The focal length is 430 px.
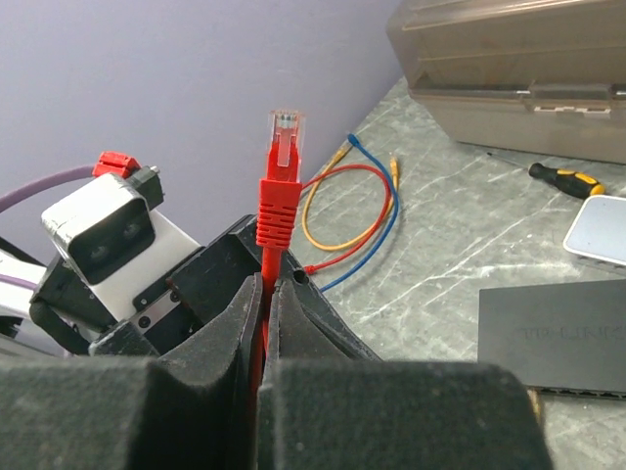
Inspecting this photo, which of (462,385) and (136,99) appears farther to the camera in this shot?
(136,99)

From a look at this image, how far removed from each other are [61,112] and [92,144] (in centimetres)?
6.0

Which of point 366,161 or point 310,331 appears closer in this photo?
point 310,331

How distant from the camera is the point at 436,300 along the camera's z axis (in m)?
0.514

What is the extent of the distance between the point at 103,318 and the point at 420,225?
1.440 feet

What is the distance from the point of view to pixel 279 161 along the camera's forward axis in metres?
0.132

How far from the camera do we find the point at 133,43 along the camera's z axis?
23.13 inches

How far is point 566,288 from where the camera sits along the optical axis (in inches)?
16.22

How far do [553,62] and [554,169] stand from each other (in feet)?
0.427

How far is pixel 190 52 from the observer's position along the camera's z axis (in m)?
0.630

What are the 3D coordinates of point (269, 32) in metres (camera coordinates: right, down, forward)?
(-0.071, -0.325, 0.676)

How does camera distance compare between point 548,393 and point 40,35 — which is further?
point 40,35

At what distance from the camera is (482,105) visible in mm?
499

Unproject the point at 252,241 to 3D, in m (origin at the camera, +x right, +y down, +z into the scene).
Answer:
(-0.032, 0.003, 0.222)

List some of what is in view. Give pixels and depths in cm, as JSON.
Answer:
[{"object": "bench", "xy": [471, 225], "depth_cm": 53.9}]

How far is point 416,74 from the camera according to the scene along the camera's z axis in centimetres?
54.7

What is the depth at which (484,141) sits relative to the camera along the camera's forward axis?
576 mm

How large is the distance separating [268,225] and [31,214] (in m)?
0.615
